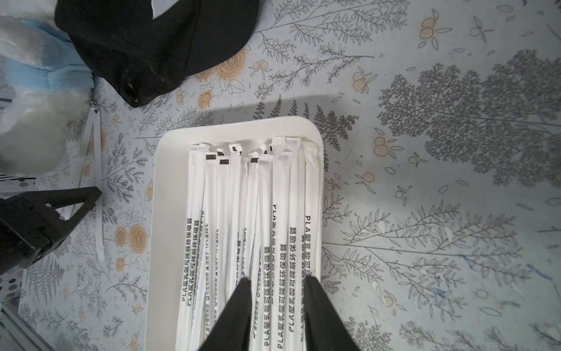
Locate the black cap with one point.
<152, 39>
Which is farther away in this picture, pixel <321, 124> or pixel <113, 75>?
Pixel <113, 75>.
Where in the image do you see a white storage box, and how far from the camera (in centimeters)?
<164, 213>, 22.5 cm
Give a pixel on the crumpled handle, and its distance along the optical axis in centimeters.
No crumpled handle in view.
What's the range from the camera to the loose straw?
33.3 cm.
